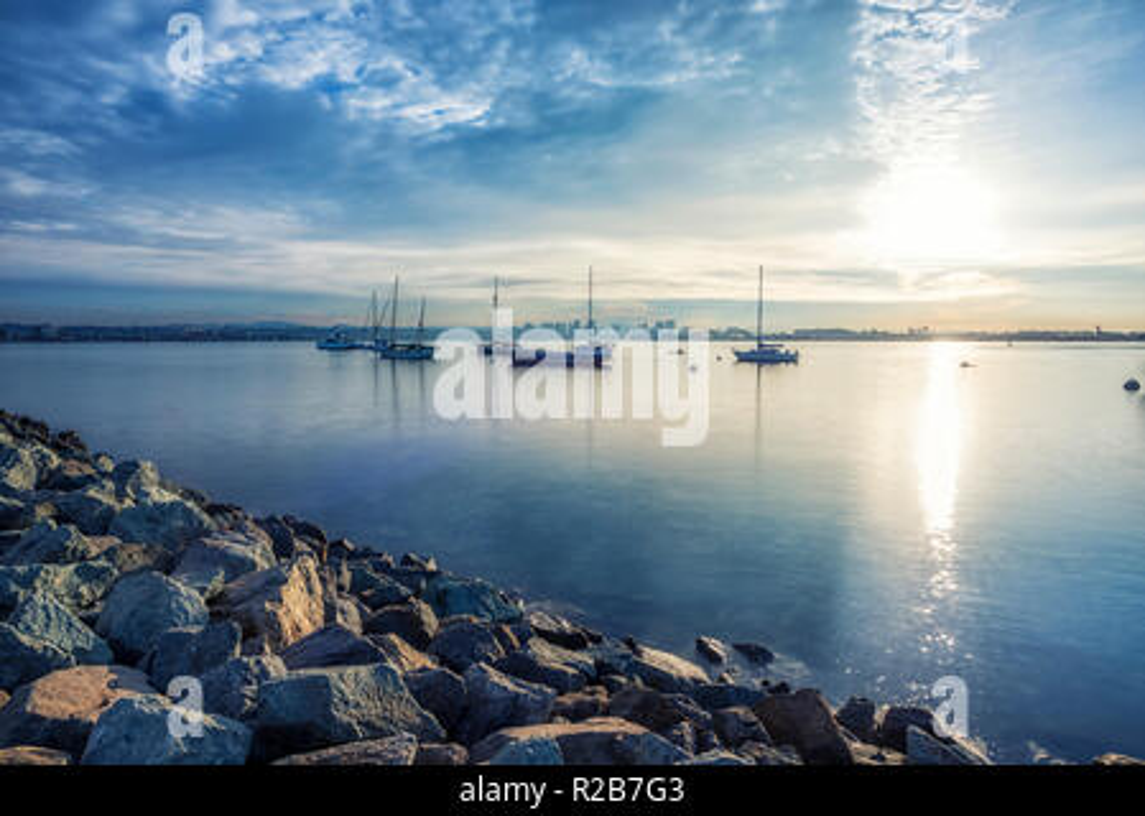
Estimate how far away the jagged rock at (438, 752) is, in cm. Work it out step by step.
Opposite edges: (415, 754), (468, 754)
Real size ≈ 28.8 cm
Size in the image = 468 - 415 = 53 px
Focal length ≈ 660 px
Depth = focal length × real size / size in the image = 660 × 28.8 / 53 = 358.6 cm
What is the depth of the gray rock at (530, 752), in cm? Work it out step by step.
Opposite edges: (487, 760), (563, 760)
Real size ≈ 39.4 cm
Size in the image = 563 - 487 = 76 px
Depth = focal length × real size / size in the image = 660 × 39.4 / 76 = 342.2 cm
